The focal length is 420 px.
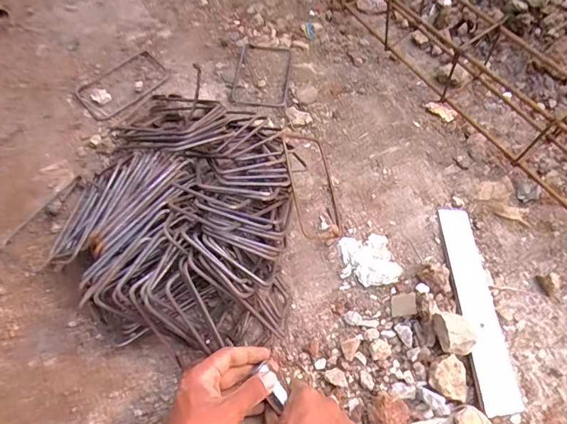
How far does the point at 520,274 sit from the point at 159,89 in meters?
0.624

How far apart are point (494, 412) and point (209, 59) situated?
65.8cm

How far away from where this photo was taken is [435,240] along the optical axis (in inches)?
22.78

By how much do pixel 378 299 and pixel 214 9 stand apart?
0.596 m

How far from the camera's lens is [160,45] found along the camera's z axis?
74.4 centimetres

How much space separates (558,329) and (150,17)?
0.806 metres

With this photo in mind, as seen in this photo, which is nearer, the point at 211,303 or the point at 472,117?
the point at 211,303

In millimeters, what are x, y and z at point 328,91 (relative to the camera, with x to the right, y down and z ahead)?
(79, -211, 732)

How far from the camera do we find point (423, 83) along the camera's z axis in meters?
0.831

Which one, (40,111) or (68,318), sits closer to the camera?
(68,318)

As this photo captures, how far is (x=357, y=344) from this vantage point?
52.3cm

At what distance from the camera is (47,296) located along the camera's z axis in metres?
0.541

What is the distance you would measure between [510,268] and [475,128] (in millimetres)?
288

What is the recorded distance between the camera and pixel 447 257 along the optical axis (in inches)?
22.30

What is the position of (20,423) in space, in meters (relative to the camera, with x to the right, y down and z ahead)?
(-0.297, 0.239, 0.472)

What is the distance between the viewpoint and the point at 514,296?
56.7cm

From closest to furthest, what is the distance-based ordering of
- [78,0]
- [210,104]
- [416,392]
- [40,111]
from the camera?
[416,392]
[210,104]
[40,111]
[78,0]

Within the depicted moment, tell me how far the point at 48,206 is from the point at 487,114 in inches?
29.84

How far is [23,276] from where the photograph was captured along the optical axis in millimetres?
550

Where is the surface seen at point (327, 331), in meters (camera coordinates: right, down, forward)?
(0.057, 0.154, 0.539)

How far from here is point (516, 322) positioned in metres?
0.544

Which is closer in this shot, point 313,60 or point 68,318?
point 68,318

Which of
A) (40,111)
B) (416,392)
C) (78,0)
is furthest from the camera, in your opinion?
(78,0)
